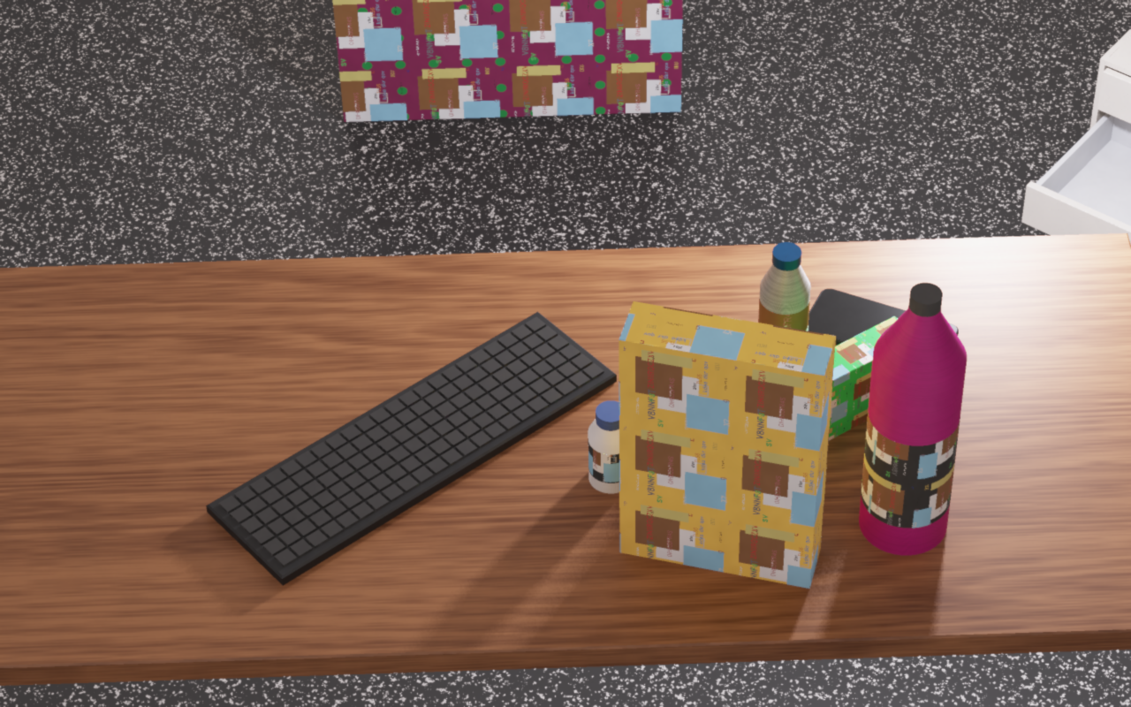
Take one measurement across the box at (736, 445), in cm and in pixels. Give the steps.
True size: about 19.8 cm
Edge pixels: (619, 437), (827, 452)
Size in the image = sqrt((827 - 619)^2 + (452 - 437)^2) = 209 px
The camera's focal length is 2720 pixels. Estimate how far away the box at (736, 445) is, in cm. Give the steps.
Depth = focal length * true size / size in the image = 2720 * 19.8 / 209 = 257.7 cm
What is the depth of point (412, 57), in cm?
452.5
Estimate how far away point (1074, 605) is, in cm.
263.0
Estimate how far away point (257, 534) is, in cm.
269.3
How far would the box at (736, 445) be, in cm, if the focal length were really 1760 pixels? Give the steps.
Depth = focal length * true size / size in the image = 1760 * 19.8 / 209 = 166.7 cm
